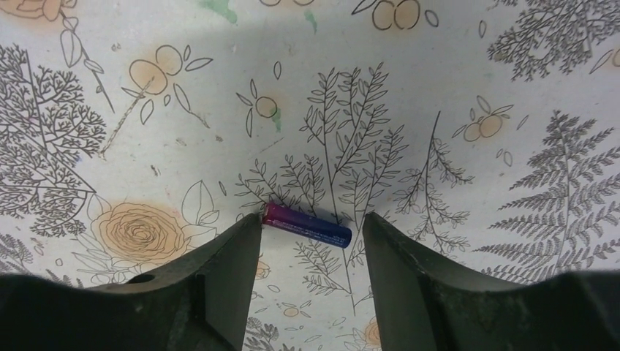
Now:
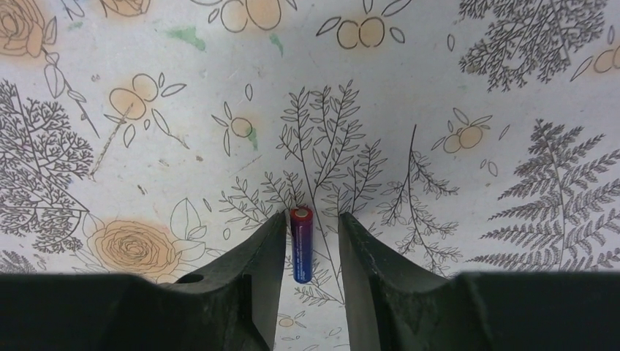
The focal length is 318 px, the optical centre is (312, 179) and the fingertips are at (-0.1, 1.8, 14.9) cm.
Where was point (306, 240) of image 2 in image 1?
[320, 227]
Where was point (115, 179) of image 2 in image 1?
[128, 158]
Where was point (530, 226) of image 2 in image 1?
[536, 217]
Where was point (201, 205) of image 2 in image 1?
[216, 188]
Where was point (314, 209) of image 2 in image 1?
[331, 195]
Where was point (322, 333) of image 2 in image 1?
[326, 323]
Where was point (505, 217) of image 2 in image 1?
[514, 207]
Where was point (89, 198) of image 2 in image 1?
[97, 178]
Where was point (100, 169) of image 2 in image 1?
[112, 146]
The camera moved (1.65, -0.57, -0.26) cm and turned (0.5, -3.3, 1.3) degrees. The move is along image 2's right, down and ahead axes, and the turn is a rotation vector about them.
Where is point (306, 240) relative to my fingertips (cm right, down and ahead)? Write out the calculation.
Same point in image 1: (320, 227)
Lens distortion: small
Without the rotation = (320, 227) rotated by (-0.5, 3.3, -1.3) degrees = (340, 230)
Shift in x = 340 - 306 = 34 px
Pixels from centre = 340 - 312 = 28 px
Depth = (focal length * move right - pixels from centre * move ahead) / shift = (318 * 1.65 - 28 * (-0.26)) / 34 = (524.7 - (-7.28)) / 34 = 531.98 / 34 = 15.6 cm
Right of the camera = (x - centre x) * depth / focal length = (306 - 312) * 15.6 / 318 = -0.3 cm
Down from the camera = (y - centre y) * depth / focal length = (240 - 179) * 15.6 / 318 = 3.0 cm
Offset = (right, down, depth) - fingertips = (-0.3, 3.0, 15.6) - (-0.1, 1.8, 14.9) = (-0.2, 1.2, 0.7) cm
Between the fingers? maybe
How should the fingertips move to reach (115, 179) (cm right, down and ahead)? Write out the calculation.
Same point in image 1: (128, 158)
Lens distortion: small
Without the rotation = (128, 158) rotated by (-0.5, 3.3, -1.3) degrees = (151, 165)
Shift in x = 151 - 115 = 36 px
Pixels from centre = 151 - 312 = -161 px
Depth = (focal length * move right - pixels from centre * move ahead) / shift = (318 * 1.65 - (-161) * (-0.26)) / 36 = (524.7 - 41.86) / 36 = 482.84 / 36 = 13.4 cm
Right of the camera = (x - centre x) * depth / focal length = (115 - 312) * 13.4 / 318 = -8.3 cm
Down from the camera = (y - centre y) * depth / focal length = (179 - 179) * 13.4 / 318 = 0.0 cm
Offset = (right, down, depth) - fingertips = (-8.3, 0.0, 13.4) - (-0.1, 1.8, 14.9) = (-8.2, -1.8, -1.5) cm
Between the fingers? no
